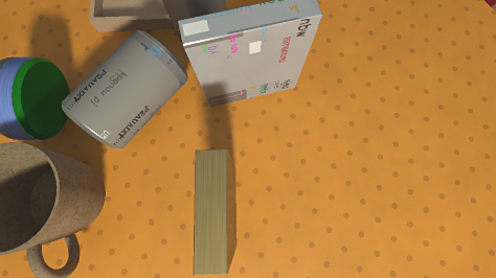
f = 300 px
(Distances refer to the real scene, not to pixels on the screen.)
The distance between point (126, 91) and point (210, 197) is 5.8 inches.
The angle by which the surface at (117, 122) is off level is 51 deg.
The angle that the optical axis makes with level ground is 79 deg.
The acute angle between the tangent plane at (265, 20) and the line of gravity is 89 deg.
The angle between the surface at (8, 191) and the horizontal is 85 deg.
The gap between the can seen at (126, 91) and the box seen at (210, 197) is 3.3 inches.
